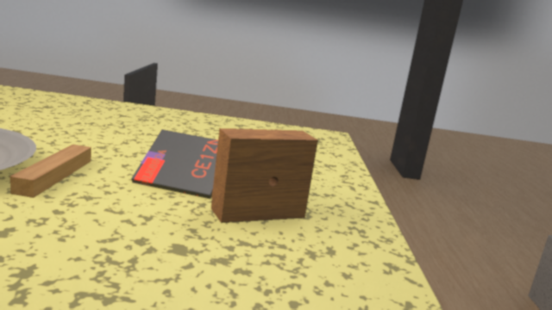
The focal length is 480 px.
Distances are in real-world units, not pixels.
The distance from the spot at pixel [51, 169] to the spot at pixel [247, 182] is 191 mm.
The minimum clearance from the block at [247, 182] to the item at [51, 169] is 154 mm.
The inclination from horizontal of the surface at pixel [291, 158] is 90°.
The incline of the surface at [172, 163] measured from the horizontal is 29°.
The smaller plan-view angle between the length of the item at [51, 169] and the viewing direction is 3°.
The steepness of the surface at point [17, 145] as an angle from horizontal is 23°.
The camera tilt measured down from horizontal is 17°.
